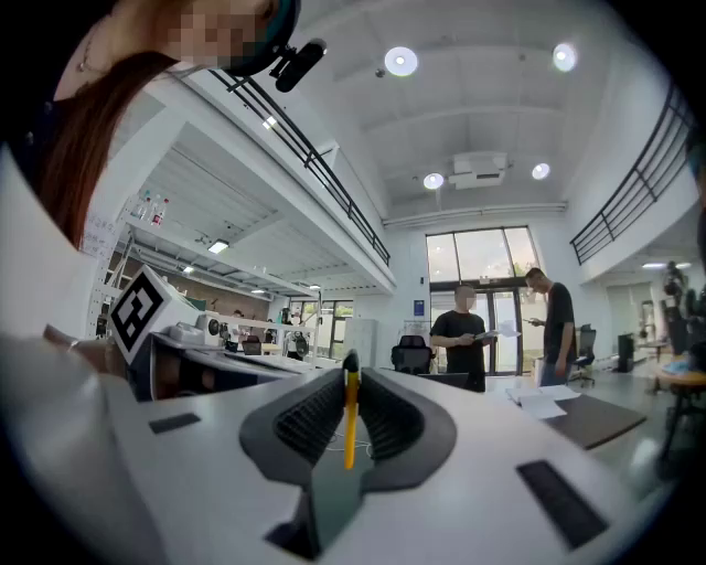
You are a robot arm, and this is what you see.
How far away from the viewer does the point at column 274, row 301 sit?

622.7 cm.

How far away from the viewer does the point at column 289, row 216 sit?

182.3 cm.

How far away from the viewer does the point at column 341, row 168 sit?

327.2 cm.

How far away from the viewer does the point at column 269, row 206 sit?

195.0 cm.

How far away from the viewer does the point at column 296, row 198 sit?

166.4 cm.

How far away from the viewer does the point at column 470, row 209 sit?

400.4 cm.

